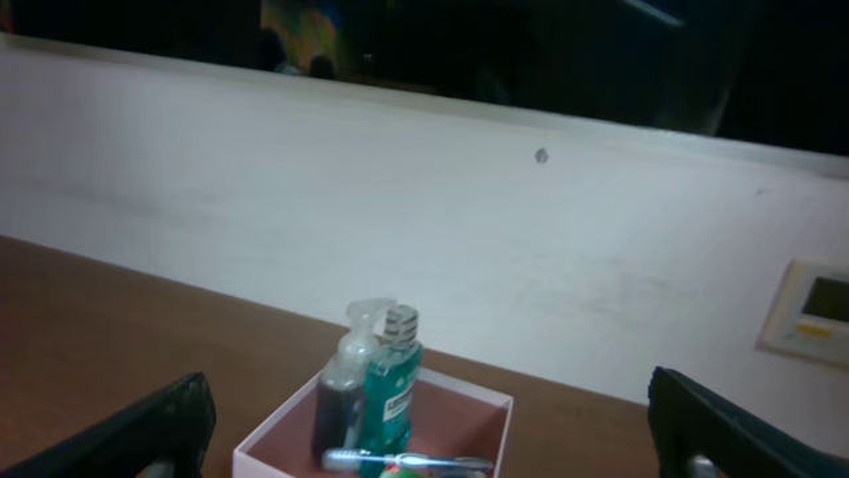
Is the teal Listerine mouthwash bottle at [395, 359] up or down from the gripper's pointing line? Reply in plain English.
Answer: It's down in the gripper's frame.
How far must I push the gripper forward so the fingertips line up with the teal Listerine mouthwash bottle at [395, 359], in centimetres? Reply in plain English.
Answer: Something like 25.0 cm.
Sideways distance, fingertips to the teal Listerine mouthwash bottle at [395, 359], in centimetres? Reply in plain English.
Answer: About 2.5 cm to the left, I think.
